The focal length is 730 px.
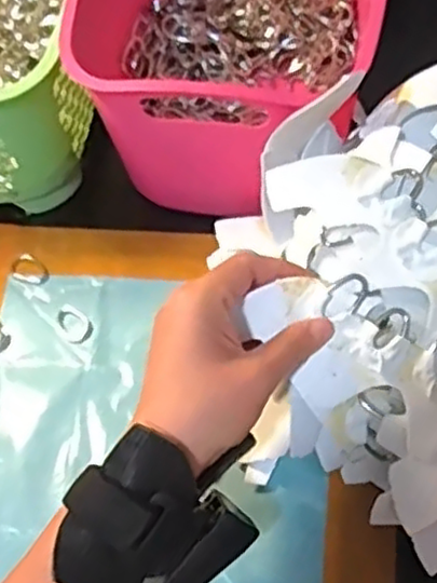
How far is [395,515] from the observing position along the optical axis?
1.260ft

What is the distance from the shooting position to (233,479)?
0.447 meters

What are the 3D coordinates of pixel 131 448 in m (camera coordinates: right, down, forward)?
(-0.041, 0.075, 0.343)

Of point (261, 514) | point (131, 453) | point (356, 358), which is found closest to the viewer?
point (131, 453)

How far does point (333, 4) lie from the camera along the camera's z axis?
61.8 centimetres

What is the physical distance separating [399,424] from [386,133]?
161 mm

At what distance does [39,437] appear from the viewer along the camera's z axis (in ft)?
1.594

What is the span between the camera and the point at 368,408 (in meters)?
0.405

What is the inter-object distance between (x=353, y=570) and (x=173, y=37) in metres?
0.427

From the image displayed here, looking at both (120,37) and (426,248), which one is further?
(120,37)

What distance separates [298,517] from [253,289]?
0.145 meters

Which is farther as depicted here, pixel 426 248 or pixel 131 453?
pixel 426 248

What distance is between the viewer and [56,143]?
539 mm

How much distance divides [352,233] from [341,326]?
1.97 inches

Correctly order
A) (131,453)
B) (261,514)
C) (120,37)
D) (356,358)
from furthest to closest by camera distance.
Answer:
(120,37), (261,514), (356,358), (131,453)

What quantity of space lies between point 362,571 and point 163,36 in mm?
431

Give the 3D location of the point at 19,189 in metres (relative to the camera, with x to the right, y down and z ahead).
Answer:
(-0.141, -0.069, 0.563)

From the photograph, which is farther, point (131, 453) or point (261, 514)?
point (261, 514)

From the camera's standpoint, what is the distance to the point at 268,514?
0.435 m

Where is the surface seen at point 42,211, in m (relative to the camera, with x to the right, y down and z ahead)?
(-0.132, -0.057, 0.589)

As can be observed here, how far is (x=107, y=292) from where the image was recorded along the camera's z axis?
1.779 feet

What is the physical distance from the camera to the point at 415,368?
1.266 feet

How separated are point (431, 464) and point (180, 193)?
10.60 inches
